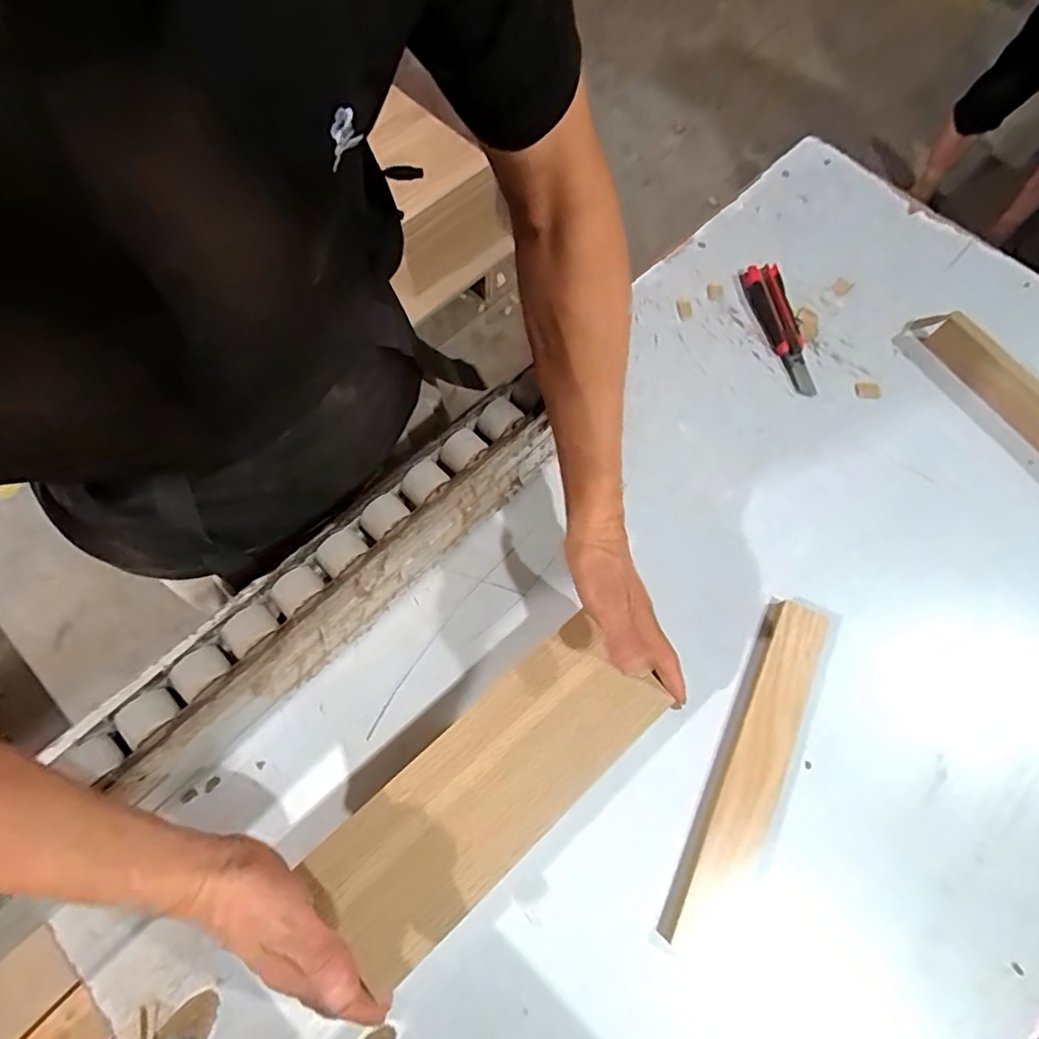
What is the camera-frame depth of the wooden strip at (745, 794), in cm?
48.8
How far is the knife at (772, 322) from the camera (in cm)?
65.2
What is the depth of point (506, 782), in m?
0.440
